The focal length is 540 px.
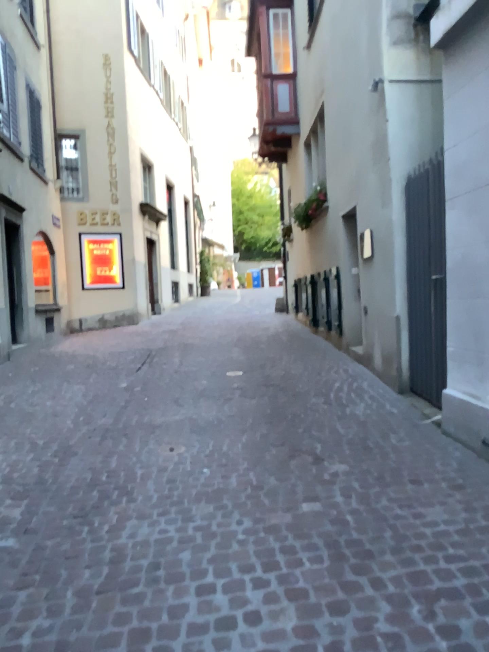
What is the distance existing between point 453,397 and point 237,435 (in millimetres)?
1618

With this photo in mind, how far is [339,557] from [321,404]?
2.60 m

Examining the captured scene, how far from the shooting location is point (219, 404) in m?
5.00

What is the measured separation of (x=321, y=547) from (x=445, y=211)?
256 centimetres

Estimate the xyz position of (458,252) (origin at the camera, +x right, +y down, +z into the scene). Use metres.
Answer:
(1.48, -0.46, 3.72)

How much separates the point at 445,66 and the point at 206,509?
11.0 feet

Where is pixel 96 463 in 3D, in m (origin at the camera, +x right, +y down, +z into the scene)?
(-1.03, 1.02, 3.80)

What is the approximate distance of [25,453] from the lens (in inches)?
157

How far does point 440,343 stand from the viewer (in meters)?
4.23

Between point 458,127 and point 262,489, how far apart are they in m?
2.69

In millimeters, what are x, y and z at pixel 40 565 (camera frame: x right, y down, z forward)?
(-952, 1158, 2535)

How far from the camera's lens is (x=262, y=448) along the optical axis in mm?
3887

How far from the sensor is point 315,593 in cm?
216

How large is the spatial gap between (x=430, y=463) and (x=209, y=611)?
186 centimetres

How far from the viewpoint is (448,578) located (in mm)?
2195

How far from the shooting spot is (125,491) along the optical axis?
11.0ft

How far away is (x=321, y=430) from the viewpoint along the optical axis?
13.9 ft

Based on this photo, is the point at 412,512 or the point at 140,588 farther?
the point at 412,512

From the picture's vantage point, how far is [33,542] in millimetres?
2764
